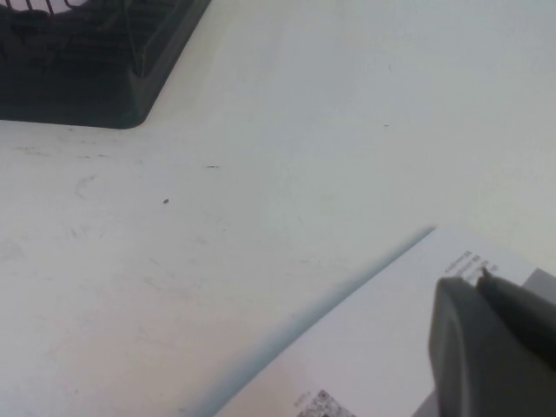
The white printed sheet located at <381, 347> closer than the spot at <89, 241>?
yes

